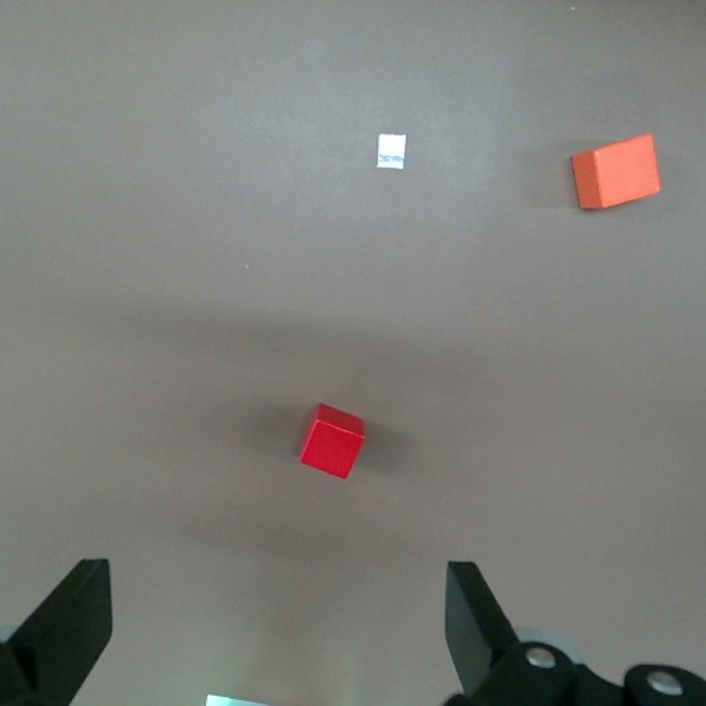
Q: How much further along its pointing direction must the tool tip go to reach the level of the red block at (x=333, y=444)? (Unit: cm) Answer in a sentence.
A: The red block at (x=333, y=444) lies ahead of the gripper tips, along the gripper axis, by 35.9 cm.
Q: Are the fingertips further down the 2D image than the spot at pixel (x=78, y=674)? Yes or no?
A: No.
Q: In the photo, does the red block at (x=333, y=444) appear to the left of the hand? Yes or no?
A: No
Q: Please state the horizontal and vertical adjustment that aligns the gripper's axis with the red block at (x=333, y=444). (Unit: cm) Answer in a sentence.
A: The sideways and vertical offset from the gripper's axis to the red block at (x=333, y=444) is 2.5 cm right and 4.8 cm down.
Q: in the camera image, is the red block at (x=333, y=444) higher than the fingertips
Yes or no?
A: Yes.
